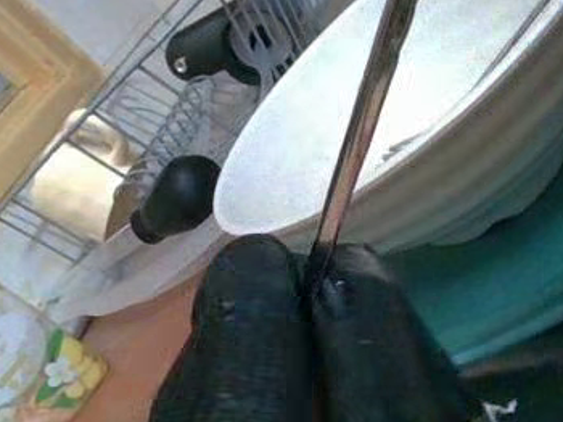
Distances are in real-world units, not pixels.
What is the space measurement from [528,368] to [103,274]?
0.39m

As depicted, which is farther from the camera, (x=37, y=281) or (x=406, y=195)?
(x=37, y=281)

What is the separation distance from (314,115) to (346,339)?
0.24 m

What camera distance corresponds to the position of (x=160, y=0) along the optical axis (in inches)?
32.74

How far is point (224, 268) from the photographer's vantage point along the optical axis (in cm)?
8.4

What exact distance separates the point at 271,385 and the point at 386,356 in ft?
0.04

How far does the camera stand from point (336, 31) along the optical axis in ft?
1.01

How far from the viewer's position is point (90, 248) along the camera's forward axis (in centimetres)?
55.3

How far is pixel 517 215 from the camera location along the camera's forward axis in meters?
0.22

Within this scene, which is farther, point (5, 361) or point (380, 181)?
point (5, 361)

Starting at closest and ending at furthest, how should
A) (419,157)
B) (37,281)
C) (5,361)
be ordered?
(419,157) → (5,361) → (37,281)

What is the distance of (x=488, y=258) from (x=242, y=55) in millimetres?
345

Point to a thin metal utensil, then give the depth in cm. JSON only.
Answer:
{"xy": [372, 107], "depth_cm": 8.6}

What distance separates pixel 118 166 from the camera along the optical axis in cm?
52.1

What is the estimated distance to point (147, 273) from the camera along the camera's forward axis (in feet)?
1.47

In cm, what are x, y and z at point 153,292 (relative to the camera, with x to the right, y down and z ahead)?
(-8.6, 5.5, 42.9)

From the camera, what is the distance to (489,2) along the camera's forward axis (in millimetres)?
263

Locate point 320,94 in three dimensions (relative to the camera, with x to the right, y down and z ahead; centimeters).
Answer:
(1.8, -5.4, 30.8)
